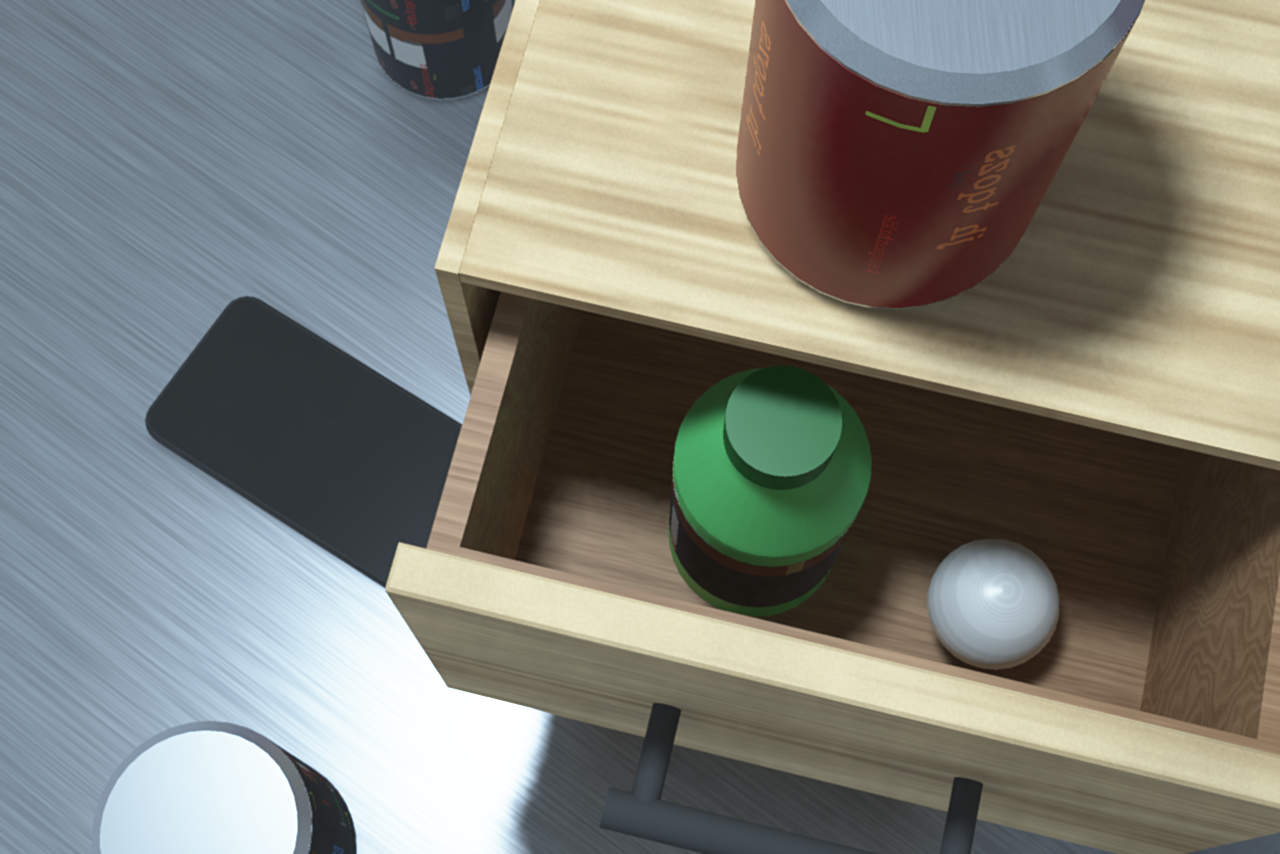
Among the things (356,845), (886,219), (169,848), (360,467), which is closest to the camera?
(886,219)

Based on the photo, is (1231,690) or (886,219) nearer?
(886,219)

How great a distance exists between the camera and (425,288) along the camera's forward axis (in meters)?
0.757

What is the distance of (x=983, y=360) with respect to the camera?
414mm

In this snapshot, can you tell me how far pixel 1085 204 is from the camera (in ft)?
1.399

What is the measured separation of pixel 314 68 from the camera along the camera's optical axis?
0.790 m

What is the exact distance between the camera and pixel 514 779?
2.274ft

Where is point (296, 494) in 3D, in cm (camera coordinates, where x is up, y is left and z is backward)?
(-2.8, 14.3, -72.0)

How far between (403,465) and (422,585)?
1.062 feet

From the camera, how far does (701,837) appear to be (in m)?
0.453

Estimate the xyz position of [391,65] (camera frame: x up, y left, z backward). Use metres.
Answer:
(0.161, 0.110, -0.767)

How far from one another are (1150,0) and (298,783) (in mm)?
367

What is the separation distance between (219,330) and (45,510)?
0.343ft

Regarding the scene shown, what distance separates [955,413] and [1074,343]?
155 mm

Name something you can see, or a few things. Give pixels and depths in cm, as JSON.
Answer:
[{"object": "bottle", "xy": [765, 489], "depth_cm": 45.4}]

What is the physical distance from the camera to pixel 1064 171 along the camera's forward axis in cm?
42.9

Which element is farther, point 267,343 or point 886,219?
point 267,343

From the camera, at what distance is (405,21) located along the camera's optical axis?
0.719 metres
